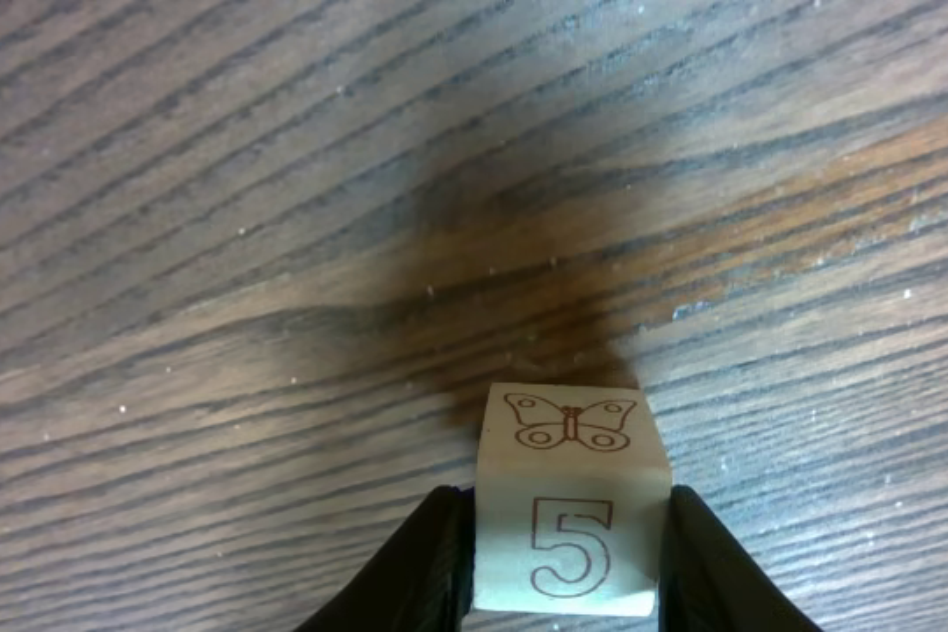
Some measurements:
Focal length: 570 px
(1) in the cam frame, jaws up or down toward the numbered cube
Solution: up
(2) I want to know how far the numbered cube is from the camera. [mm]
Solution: 89
